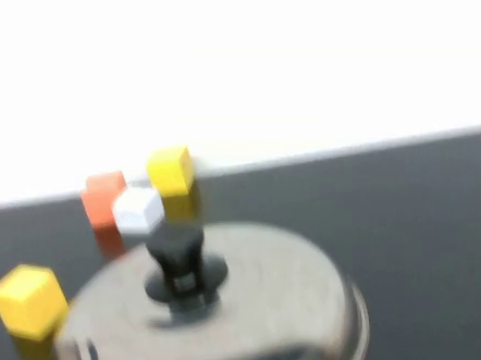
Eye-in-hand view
<question>Can you tell me whether the lid seen at x=202, y=348 or the yellow cube seen at x=28, y=298 is smaller in real life?</question>
<answer>the yellow cube</answer>
<question>Taking the lid seen at x=202, y=348 as the reference, is the white cube seen at x=137, y=209 closer or farther from the camera's point of view?</question>
<answer>farther</answer>
<question>compared to the orange cube seen at x=102, y=189, is the lid seen at x=202, y=348 farther from or closer to the camera?</question>
<answer>closer</answer>
<question>Is the orange cube seen at x=102, y=189 down or up from the lid seen at x=202, y=348 as it appears in the image?</question>
<answer>up</answer>
<question>Given a maximum jaw aperture of 0.94 in, is the white cube seen at x=137, y=209 narrow enough to be grasped between the jaws? Answer yes or no.</question>
<answer>no</answer>
<question>Without touching the camera, which way should the orange cube seen at x=102, y=189 be moved sideways so that it's centred horizontally in the frame?</question>
<answer>right</answer>
<question>When the orange cube seen at x=102, y=189 is moved to the lid seen at x=202, y=348, does it go right or left in the photo?</question>
<answer>right</answer>
